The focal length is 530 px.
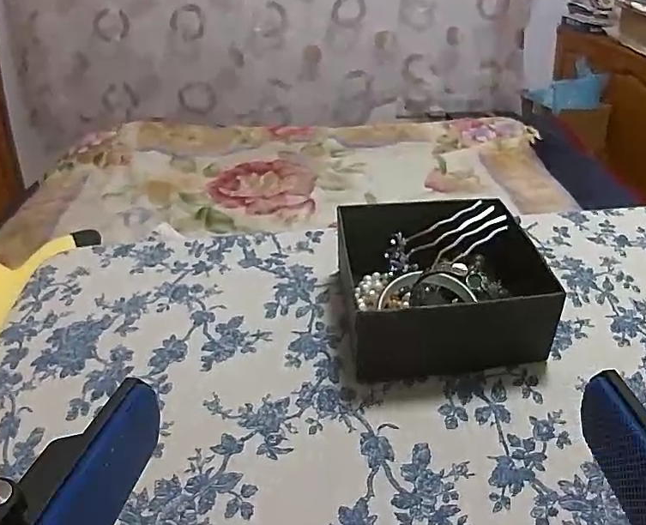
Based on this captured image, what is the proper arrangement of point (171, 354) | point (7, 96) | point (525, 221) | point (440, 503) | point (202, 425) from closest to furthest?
point (440, 503)
point (202, 425)
point (171, 354)
point (525, 221)
point (7, 96)

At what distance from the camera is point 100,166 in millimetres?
1235

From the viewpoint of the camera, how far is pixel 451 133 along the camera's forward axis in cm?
145.2

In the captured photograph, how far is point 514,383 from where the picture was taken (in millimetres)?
310

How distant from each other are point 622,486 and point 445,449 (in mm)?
197

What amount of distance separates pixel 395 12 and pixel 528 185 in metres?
1.184

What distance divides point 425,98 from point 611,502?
2.158m

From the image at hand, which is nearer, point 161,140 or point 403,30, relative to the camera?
point 161,140

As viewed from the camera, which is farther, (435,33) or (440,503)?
(435,33)

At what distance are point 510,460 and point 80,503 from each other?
0.245 m

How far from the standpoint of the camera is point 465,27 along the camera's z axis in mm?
2022

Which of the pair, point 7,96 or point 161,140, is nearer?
point 161,140

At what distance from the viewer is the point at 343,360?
338mm

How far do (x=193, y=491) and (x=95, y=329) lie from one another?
0.545 feet

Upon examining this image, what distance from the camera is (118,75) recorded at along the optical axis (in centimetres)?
198.3

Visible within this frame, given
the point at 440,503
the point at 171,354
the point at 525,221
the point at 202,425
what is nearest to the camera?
the point at 440,503

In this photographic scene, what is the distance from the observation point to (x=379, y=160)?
51.73 inches

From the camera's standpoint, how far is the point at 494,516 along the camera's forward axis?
0.234 metres

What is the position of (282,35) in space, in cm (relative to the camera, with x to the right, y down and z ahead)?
(-17.6, -91.2, 199.5)

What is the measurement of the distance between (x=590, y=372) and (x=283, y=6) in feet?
6.518

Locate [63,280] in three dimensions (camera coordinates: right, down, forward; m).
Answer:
(-0.227, 0.018, 0.422)

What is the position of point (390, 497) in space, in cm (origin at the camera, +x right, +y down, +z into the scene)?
(3.2, 12.1, 25.0)

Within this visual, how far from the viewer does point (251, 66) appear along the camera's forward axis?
2.045m
